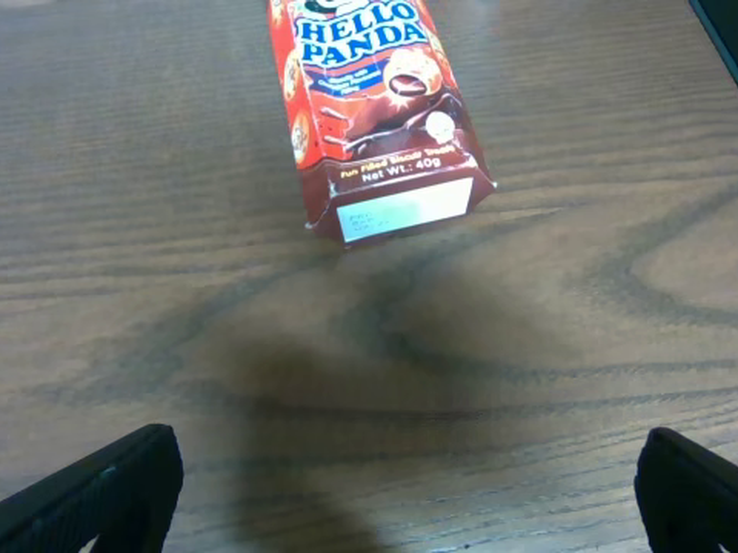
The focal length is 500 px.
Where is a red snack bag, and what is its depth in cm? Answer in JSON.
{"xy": [389, 155], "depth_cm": 19.1}
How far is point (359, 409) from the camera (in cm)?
19.7
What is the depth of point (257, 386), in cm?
19.9
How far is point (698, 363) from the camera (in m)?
0.207
